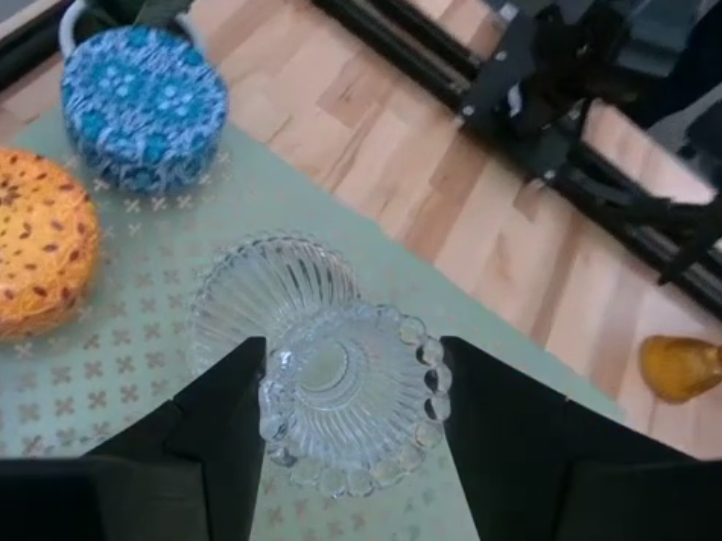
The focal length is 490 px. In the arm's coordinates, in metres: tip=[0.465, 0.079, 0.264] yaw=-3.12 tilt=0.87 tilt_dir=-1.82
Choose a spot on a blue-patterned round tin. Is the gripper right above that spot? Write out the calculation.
Blue-patterned round tin: pixel (143, 90)
Where the gripper would land: (212, 475)
Gap right in the image ≈ -0.063 m
Gap up in the image ≈ 0.121 m
Image right, in the arm's axes = (cos(yaw), sin(yaw)) = (cos(-3.12), sin(-3.12)) = (-1.000, -0.022)
Image up, in the arm's axes = (-sin(yaw), cos(yaw)) = (0.022, -1.000)
Move = gap right * image right + gap up * image up = -0.063 * (-1.000, -0.022) + 0.121 * (0.022, -1.000) = (0.066, -0.120) m
Goal = tip + move = (0.465, 0.079) + (0.066, -0.120) = (0.531, -0.041) m
Distance to move = sqrt(0.066^2 + (-0.120)^2) = 0.137 m
Lined up (within 0.02 m)? 0.137 >= 0.02, so no
